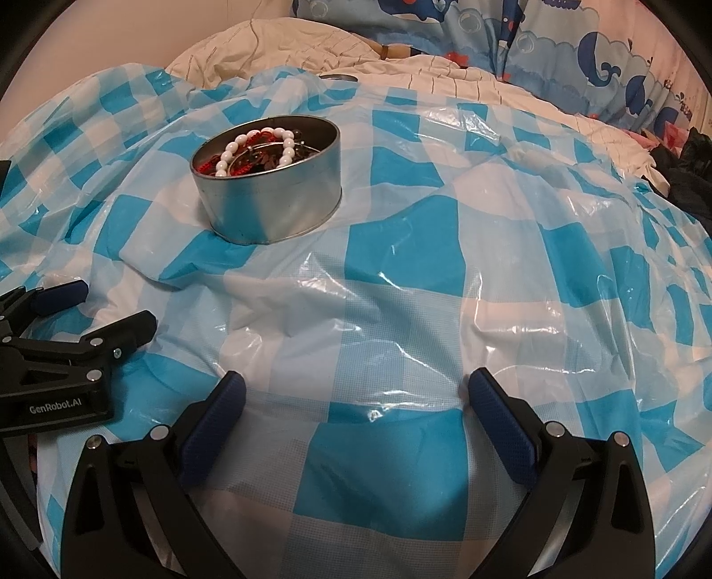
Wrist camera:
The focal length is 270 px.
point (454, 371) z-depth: 10.8 cm.
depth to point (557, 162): 19.1 cm.
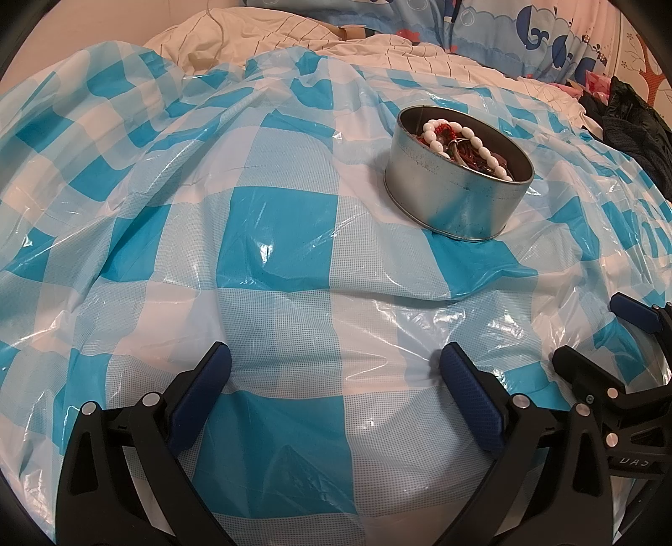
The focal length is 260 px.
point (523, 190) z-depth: 11.5 cm.
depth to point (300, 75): 27.5 cm.
